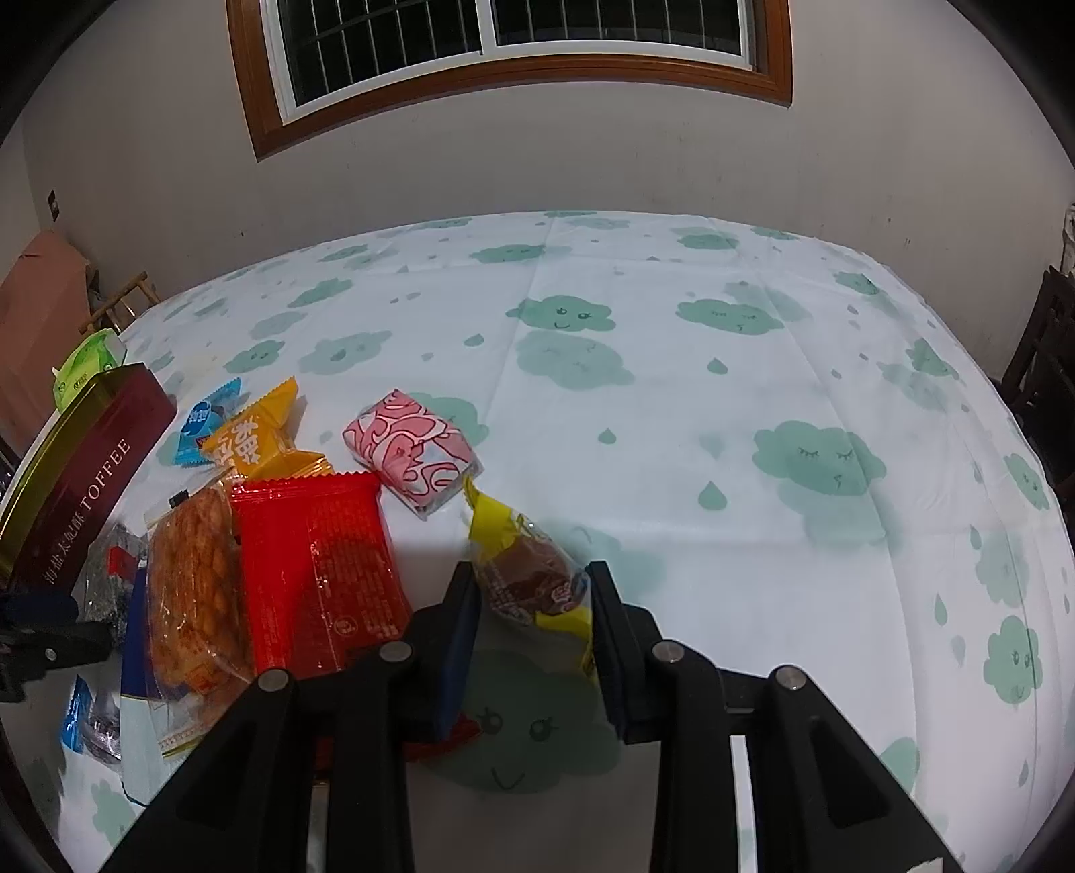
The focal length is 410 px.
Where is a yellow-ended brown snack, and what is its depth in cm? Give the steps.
Location: (530, 570)
Edges: (498, 614), (555, 543)
Apparent span = √((555 − 498)² + (614 − 543)²) = 91 px
Real span ≈ 2.4 cm
Distance from the camera = focal length × real span / apparent span = 410 × 2.4 / 91 = 10.8 cm
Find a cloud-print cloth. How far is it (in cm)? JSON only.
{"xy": [740, 416], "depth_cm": 17.1}
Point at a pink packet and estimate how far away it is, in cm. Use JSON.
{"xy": [412, 449], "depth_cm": 14.4}
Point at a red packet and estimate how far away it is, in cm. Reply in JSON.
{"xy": [315, 565], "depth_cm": 11.9}
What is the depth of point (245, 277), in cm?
44.8
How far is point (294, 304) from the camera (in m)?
0.320
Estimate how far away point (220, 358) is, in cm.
27.9
